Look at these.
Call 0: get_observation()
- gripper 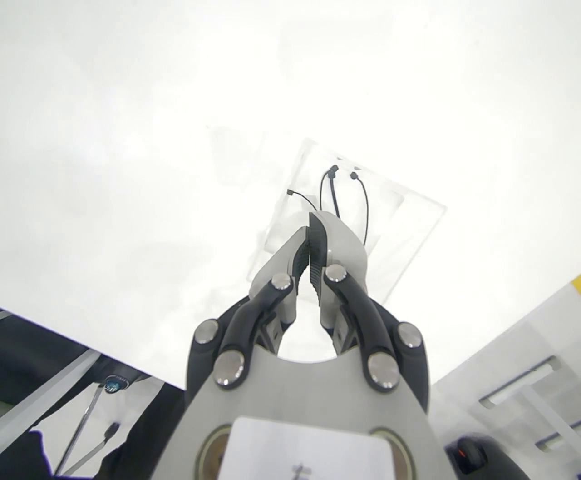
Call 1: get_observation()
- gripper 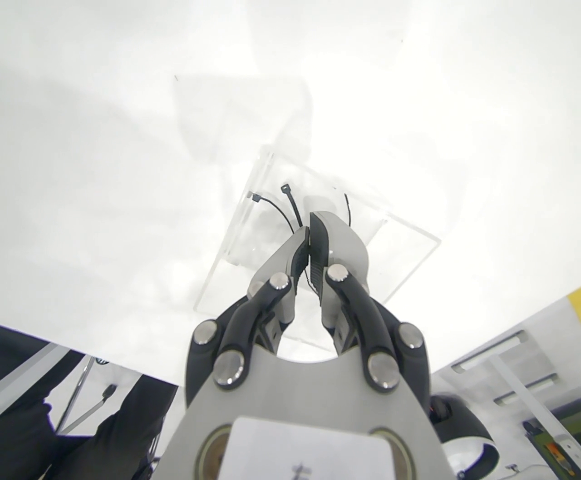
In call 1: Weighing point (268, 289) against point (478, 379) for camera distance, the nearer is point (268, 289).
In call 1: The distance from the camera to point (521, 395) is 112.4 centimetres.
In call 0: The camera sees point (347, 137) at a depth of 14.5 centimetres.
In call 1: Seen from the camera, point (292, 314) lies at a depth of 8.6 centimetres.
